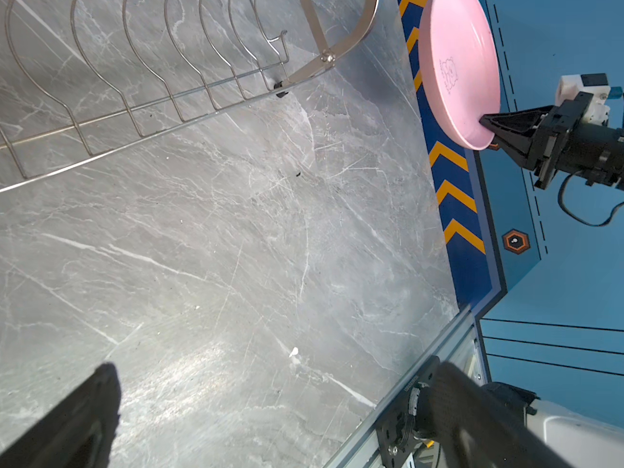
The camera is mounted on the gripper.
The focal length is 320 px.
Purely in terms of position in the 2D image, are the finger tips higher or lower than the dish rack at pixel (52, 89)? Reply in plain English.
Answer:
The finger tips are lower in the 2D image.
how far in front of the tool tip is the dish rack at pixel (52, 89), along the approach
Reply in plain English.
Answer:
17.5 centimeters ahead.
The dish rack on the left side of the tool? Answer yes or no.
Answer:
Yes.
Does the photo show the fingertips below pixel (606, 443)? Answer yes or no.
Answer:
No.
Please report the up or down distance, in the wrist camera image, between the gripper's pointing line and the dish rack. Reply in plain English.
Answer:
Moving 5.0 centimeters up aligns it.
